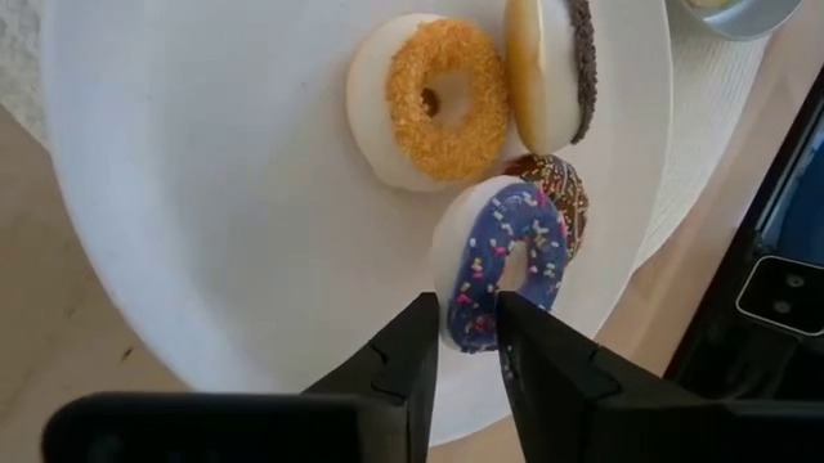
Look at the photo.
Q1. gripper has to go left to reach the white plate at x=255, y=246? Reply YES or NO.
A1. YES

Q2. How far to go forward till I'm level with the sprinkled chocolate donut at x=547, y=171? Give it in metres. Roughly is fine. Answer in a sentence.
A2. The approach depth from the fingertips to the sprinkled chocolate donut at x=547, y=171 is about 0.04 m.

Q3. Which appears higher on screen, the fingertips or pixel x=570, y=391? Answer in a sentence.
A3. The fingertips are higher in the picture.

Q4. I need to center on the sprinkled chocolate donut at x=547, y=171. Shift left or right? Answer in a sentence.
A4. Relative to the gripper, the sprinkled chocolate donut at x=547, y=171 is on the right.

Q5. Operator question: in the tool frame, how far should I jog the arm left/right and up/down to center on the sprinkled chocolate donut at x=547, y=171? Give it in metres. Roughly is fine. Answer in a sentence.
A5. The alignment correction needed for the sprinkled chocolate donut at x=547, y=171 in gripper coordinates is 0.03 m to the right and 0.03 m up.

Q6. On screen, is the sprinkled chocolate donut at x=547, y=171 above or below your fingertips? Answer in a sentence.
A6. In the photo, the sprinkled chocolate donut at x=547, y=171 is above the fingertips.

